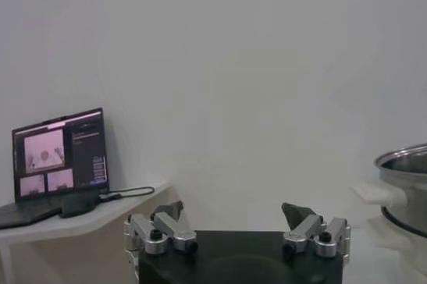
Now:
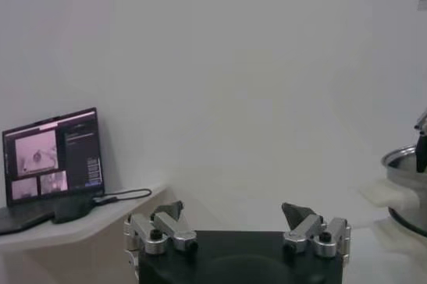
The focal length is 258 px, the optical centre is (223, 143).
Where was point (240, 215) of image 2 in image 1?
[240, 214]
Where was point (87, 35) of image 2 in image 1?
[94, 37]
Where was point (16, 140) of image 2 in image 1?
[25, 139]
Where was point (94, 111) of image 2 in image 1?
[101, 111]
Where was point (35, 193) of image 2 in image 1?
[42, 190]
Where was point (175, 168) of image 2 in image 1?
[177, 167]
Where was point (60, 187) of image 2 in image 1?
[66, 184]
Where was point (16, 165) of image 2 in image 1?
[24, 163]
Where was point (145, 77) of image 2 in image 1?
[150, 79]
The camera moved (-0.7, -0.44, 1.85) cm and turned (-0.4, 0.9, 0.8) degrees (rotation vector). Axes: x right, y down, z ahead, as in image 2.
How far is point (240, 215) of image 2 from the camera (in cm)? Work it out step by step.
Match in image 1: (240, 214)
Lens distortion: small
Without the rotation = (240, 214) rotated by (0.4, -0.9, -0.8) degrees = (237, 212)
Disparity in x = 237 - 240 = -3 px, too small to triangulate
Depth ≈ 71.3 cm
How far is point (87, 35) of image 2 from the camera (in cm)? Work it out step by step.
Match in image 1: (94, 37)
Lens distortion: small
Without the rotation = (94, 37) rotated by (0.4, -0.9, -0.8) degrees = (87, 36)
Disparity in y = 36 - 35 = 1 px, too small to triangulate
Depth ≈ 80.7 cm
